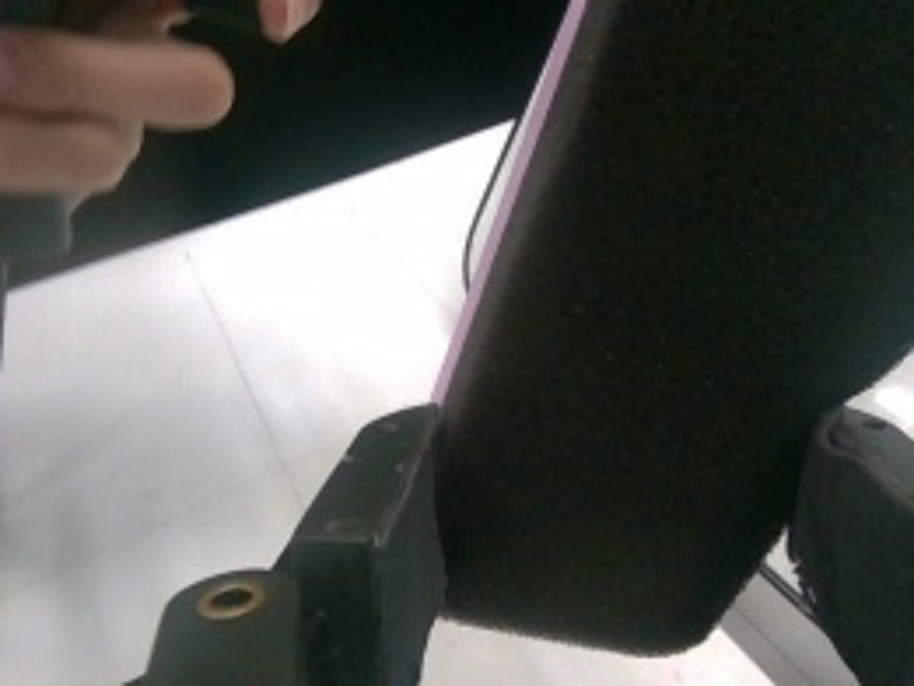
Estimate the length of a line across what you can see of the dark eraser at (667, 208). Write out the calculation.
Real span: about 4.7 cm
Edges: (548, 122), (889, 368)
Span in pixels = sqrt((889 - 548)^2 + (368 - 122)^2) = 420 px
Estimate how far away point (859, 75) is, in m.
0.07
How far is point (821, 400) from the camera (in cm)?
8.9
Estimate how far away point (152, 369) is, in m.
0.35
